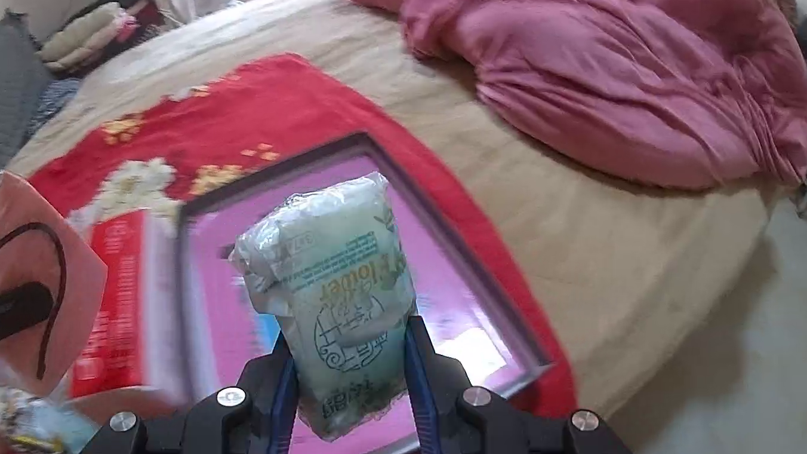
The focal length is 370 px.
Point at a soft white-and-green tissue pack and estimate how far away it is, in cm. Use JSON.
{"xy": [336, 280], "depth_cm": 10.2}
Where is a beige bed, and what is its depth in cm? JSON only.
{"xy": [569, 196], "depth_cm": 31.9}
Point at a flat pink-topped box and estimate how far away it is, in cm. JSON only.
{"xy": [455, 292], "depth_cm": 27.0}
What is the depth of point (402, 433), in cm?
20.6
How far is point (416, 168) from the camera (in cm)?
36.4
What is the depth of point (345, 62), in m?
0.658
